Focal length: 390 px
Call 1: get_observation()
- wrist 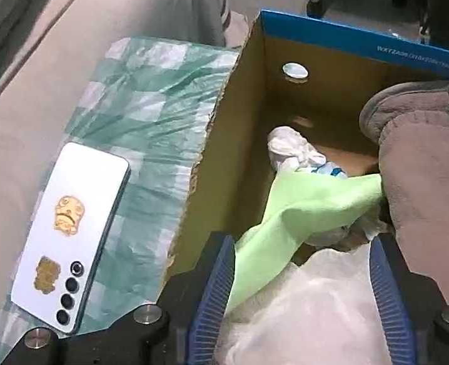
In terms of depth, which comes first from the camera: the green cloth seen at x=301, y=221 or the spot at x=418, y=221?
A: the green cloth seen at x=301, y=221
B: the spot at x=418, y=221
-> B
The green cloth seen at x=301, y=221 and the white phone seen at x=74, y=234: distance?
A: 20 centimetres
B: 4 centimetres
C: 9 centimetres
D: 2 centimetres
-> A
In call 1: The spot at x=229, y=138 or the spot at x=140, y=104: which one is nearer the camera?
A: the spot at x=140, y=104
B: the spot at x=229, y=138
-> B
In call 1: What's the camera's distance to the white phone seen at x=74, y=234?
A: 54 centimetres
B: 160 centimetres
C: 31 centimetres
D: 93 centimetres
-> C
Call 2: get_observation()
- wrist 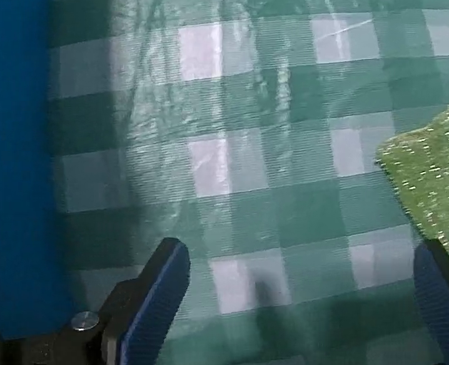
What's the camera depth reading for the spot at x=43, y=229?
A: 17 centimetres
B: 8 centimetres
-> A
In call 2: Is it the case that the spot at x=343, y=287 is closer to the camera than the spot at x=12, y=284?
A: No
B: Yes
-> A
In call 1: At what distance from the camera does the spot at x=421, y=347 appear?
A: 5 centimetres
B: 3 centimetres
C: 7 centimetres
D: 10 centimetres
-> C
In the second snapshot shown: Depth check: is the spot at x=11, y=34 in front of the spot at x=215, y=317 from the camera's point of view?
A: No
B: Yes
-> B
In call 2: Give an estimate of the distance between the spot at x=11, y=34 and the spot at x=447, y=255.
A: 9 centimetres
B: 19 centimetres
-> B
